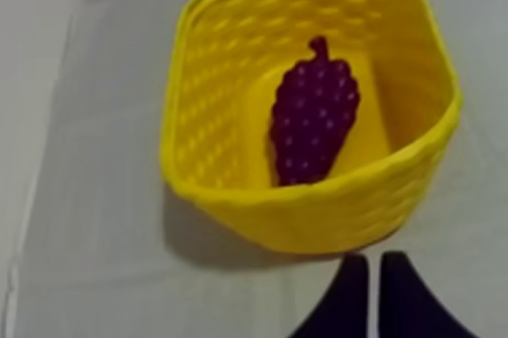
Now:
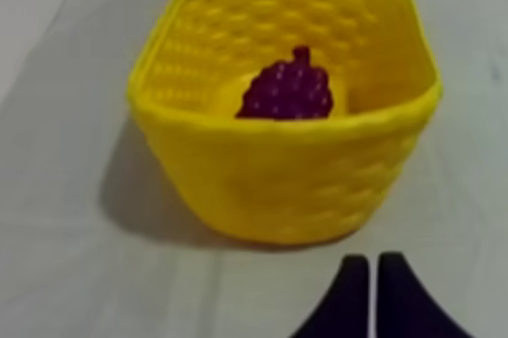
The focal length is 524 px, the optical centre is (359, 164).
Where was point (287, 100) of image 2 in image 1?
[315, 107]
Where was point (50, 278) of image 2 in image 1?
[145, 326]
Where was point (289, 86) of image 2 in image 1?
[313, 93]
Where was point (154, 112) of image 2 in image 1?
[195, 193]
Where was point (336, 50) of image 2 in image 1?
[351, 26]
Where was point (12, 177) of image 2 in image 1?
[80, 232]
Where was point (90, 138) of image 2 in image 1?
[139, 173]
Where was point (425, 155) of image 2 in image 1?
[458, 121]
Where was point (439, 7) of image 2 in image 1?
out of view
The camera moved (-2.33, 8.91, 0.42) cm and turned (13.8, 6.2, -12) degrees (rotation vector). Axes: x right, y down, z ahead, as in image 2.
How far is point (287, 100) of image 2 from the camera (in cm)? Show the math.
Same point in image 1: (315, 107)
Lens distortion: small
With the camera's turn undone = (315, 107) rotated by (-13.8, -6.2, 12) degrees = (257, 219)
Disparity in y = 219 - 100 = 119 px
Pixels from centre = 219 - 164 = 55 px
Depth = (focal length × move down - pixels from centre × move ahead) / disparity = (524 × 8.91 - 55 × 0.42) / 119 = (4668.84 - 23.1) / 119 = 4645.74 / 119 = 39.0 cm
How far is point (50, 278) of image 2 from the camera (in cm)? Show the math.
Same point in image 1: (145, 326)
Lens distortion: too large to triangulate
Depth ≈ 31.0 cm
